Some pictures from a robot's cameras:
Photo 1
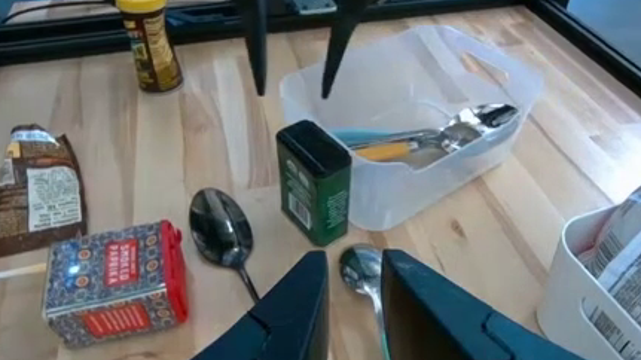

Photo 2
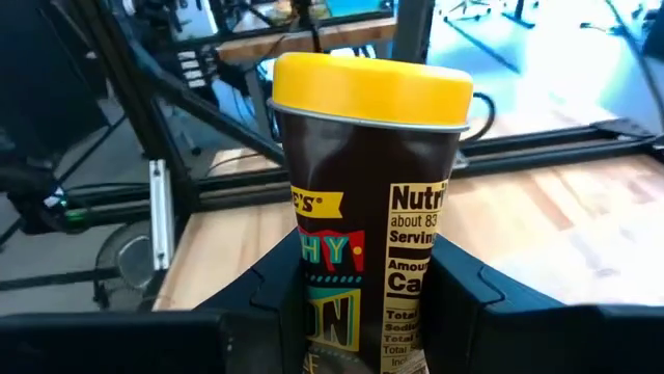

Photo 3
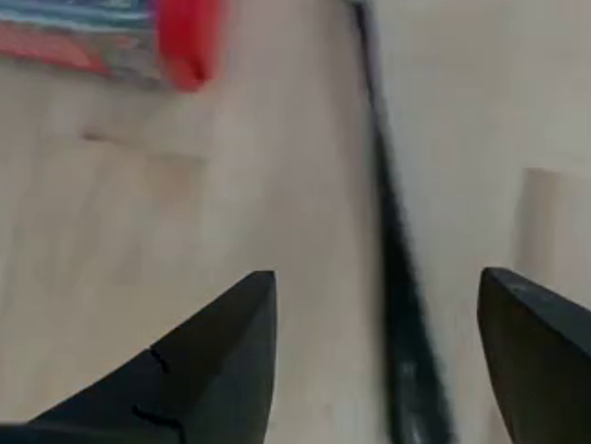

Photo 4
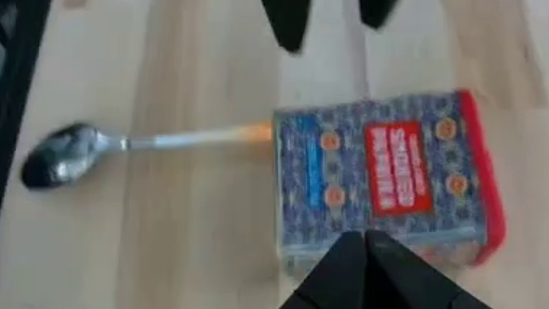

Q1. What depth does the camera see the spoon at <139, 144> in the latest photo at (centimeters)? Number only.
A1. 25.0

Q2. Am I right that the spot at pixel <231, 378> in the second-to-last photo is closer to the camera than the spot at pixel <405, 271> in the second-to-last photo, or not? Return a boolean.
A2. true

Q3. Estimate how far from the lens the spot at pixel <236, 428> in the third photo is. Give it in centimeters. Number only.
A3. 7.9

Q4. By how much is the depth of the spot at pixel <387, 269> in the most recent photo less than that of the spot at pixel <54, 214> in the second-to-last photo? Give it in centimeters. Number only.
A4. 8.0

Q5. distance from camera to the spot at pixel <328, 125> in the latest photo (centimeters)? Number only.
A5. 18.4

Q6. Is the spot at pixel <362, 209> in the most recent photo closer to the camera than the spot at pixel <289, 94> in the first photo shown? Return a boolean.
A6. true

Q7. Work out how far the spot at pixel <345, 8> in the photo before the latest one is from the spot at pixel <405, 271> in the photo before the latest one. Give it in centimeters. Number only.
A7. 7.5

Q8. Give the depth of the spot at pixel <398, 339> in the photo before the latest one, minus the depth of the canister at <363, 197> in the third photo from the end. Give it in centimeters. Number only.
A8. 9.5

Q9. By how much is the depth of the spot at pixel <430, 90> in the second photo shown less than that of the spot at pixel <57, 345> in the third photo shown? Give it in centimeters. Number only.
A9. 10.1

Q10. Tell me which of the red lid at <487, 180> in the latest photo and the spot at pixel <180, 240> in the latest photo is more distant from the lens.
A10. spot at pixel <180, 240> in the latest photo

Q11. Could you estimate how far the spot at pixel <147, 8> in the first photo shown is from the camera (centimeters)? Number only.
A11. 47.6

